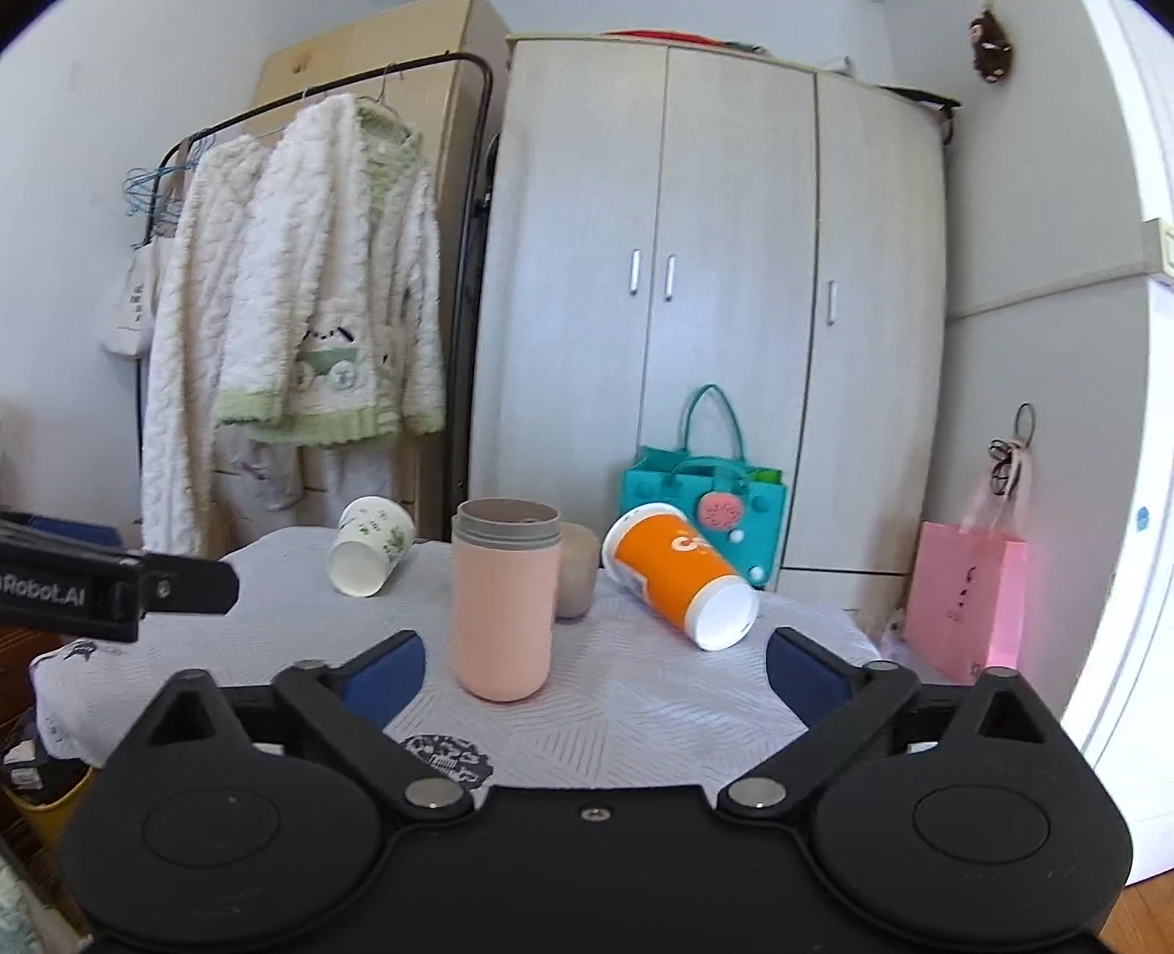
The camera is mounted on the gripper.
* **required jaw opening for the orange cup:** 6.9 centimetres
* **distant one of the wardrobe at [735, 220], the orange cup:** the wardrobe
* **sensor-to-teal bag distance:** 91.7 centimetres
